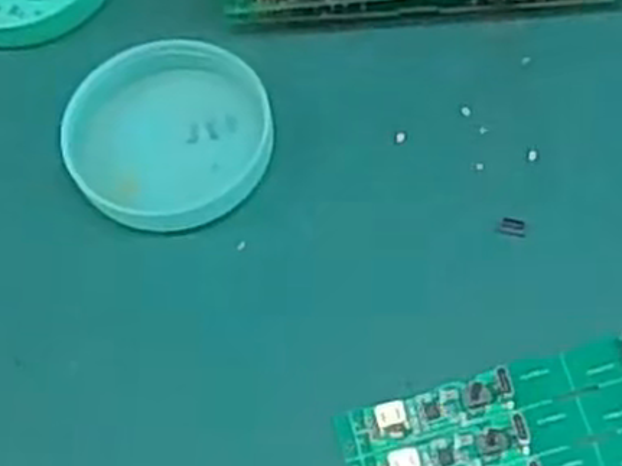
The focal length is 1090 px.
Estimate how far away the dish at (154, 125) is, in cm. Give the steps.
Edge pixels: (59, 137), (275, 137)
Real span ≈ 7.0 cm
Span in the image = 275 − 59 = 216 px
Distance from the camera = focal length × real span ÷ span in the image = 1090 × 7.0 ÷ 216 = 35.3 cm
